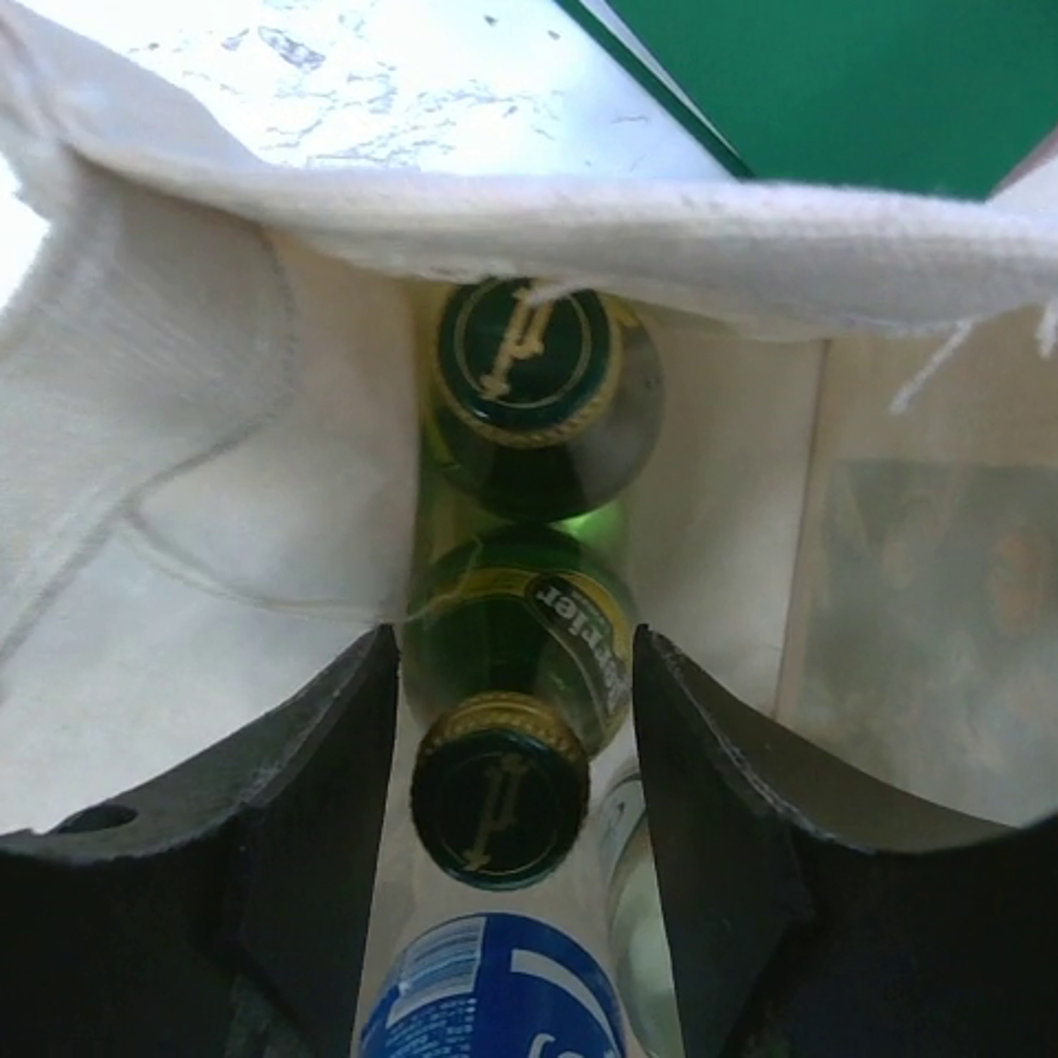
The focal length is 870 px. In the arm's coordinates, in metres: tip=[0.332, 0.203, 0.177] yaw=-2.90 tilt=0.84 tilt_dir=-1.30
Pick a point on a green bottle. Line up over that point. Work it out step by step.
Green bottle: pixel (519, 629)
Where the gripper would land: (516, 628)
Error right in the picture ≈ 0.000 m
Error up in the picture ≈ 0.000 m
Picture right, in the arm's axes = (cos(yaw), sin(yaw)) = (cos(-2.90), sin(-2.90)) = (-0.971, -0.239)
Picture up, in the arm's axes = (-sin(yaw), cos(yaw)) = (0.239, -0.971)
Move = error right * picture right + error up * picture up = 0.000 * (-0.971, -0.239) + 0.000 * (0.239, -0.971) = (0.000, 0.000) m
Target = tip + move = (0.332, 0.203) + (0.000, 0.000) = (0.332, 0.203) m
Distance to move = sqrt(0.000^2 + 0.000^2) = 0.000 m
Already lined up (within 0.02 m)? 0.000 < 0.02, so yes
